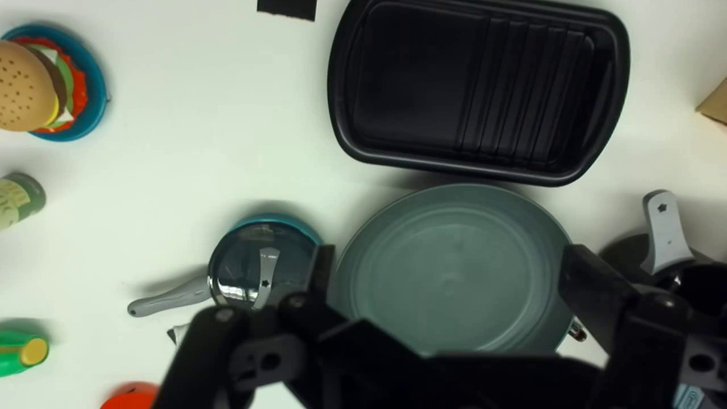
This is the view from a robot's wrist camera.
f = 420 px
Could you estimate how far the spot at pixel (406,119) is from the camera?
Roughly 38.9cm from the viewpoint.
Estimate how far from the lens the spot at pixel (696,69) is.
Somewhere near 38.1cm.
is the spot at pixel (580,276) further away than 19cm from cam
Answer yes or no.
no
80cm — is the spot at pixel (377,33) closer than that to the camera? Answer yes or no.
yes
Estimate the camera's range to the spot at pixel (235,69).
The spot at pixel (235,69) sits about 37.3cm away.
